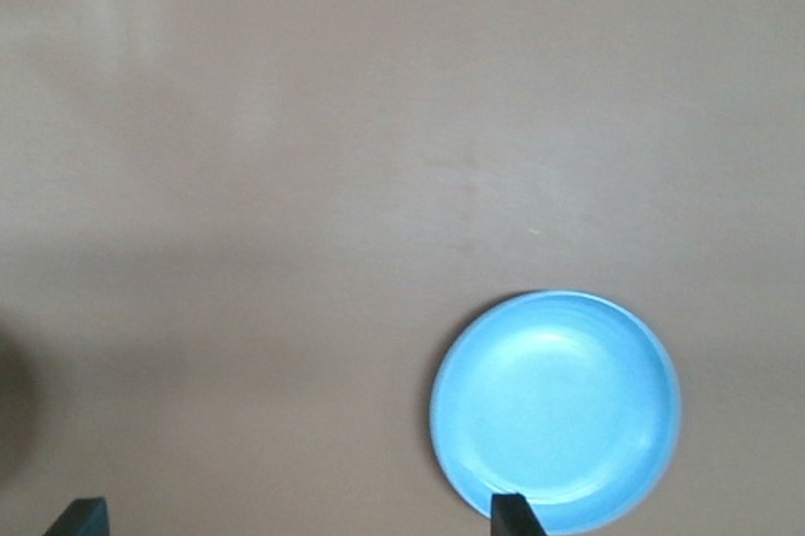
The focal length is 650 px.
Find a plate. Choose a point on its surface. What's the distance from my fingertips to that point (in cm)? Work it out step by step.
Where the fingertips would meet: at (300, 505), depth ≈ 16.4 cm
Plate: at (556, 393), depth ≈ 52.1 cm
Forward = object depth − fingertip depth = 52.1 − 16.4 = 35.7 cm
Right of the fingertips ≈ 18.4 cm
Down from the fingertips ≈ 4.0 cm
Distance = √(forward² + right² + down²) = √(35.7² + 18.4² + 4.0²) = 40.4 cm
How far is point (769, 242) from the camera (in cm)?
52.7
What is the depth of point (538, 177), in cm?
51.8
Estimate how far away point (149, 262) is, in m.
0.513
